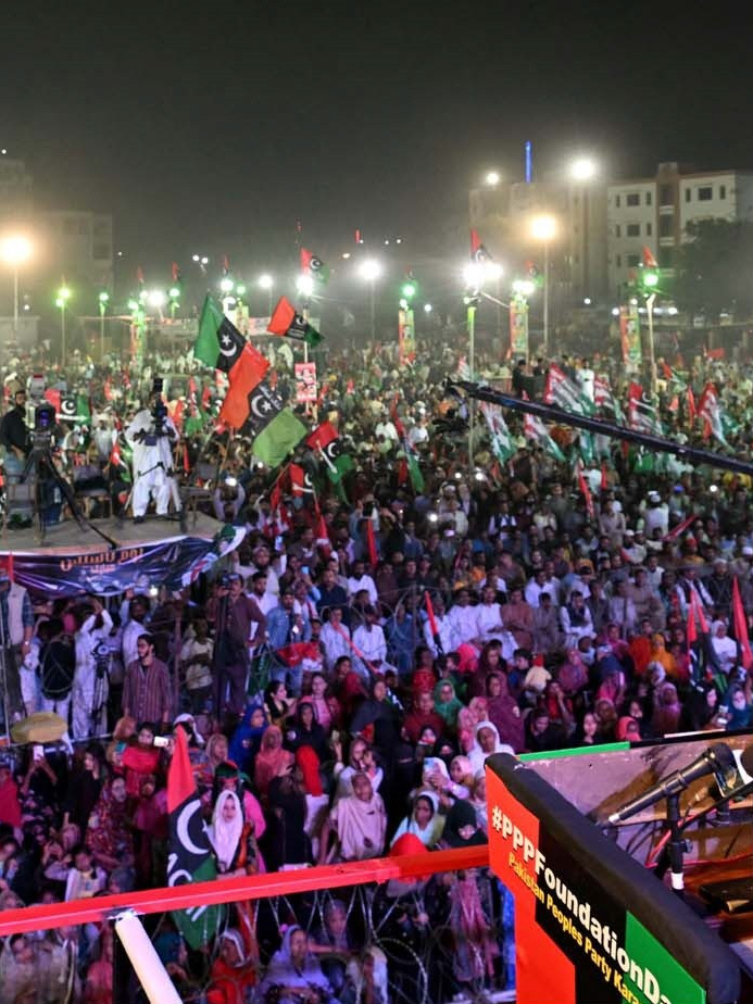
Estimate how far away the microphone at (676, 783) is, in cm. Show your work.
Opposite edges: (602, 822), (736, 763)
True span across the view ~ 33.9 cm
Span in pixels = sqrt((736 - 602)**2 + (822 - 763)**2) = 146 px
Focal length ~ 1350 px
Depth = focal length * true span / span in pixels = 1350 * 33.9 / 146 = 313.5 cm
